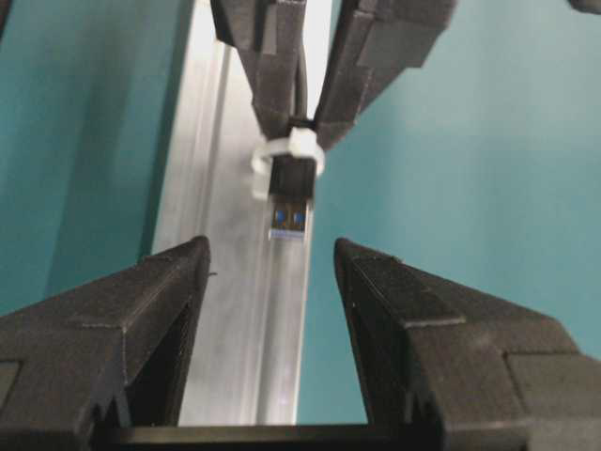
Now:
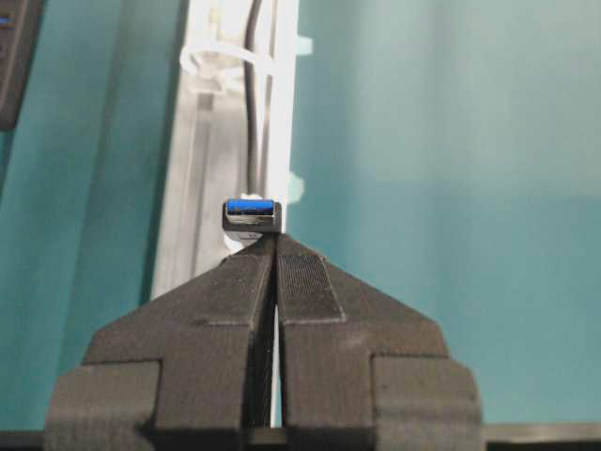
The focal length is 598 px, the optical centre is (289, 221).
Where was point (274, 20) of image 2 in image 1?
out of view
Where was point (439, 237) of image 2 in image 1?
[497, 198]
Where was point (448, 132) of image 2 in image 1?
[509, 76]
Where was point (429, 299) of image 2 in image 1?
[483, 271]
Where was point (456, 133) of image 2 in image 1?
[519, 79]
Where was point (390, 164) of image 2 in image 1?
[440, 111]
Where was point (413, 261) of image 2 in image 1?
[465, 226]
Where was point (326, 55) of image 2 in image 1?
out of view
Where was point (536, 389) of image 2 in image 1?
out of view
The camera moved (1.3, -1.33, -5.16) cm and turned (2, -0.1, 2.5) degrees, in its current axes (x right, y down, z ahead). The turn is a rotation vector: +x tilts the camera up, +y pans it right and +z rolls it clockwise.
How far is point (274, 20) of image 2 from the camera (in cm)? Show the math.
In image 1: out of view, so can't triangulate
Estimated depth ≈ 34.2 cm
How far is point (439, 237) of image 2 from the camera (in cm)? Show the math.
In image 1: (497, 198)
Lens distortion: small
Corrected for the turn = (497, 198) rotated by (-2, 0.1, -2.5) degrees = (497, 210)
Parallax in x = 497 − 439 = 58 px
Pixels from centre = 497 − 289 = 208 px
Depth = (focal length × move right − pixels from centre × move ahead) ÷ parallax = (598 × 1.3 − 208 × (-5.16)) ÷ 58 = (777.4 − (-1073.28)) ÷ 58 = 1850.68 ÷ 58 = 31.9 cm
